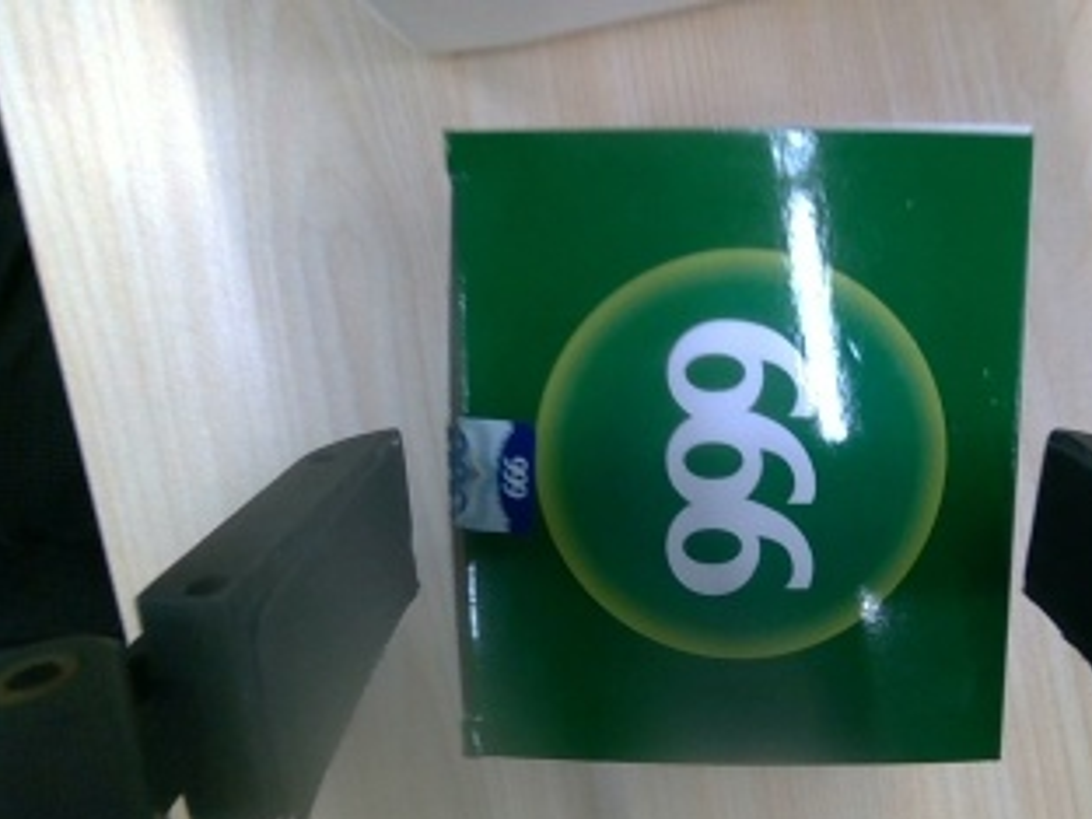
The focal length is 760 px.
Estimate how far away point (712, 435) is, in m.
0.098
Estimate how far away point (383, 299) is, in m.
0.175
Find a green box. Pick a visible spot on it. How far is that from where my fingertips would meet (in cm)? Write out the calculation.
Where the fingertips would meet: pixel (713, 463), depth ≈ 11.2 cm
Green box: pixel (740, 292), depth ≈ 9.6 cm
Forward = object depth − fingertip depth = 9.6 − 11.2 = -1.6 cm
Right of the fingertips ≈ 0.2 cm
Down from the fingertips ≈ -2.3 cm
Distance = √(forward² + right² + down²) = √((-1.6)² + 0.2² + (-2.3)²) = 2.8 cm
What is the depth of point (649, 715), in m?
0.103
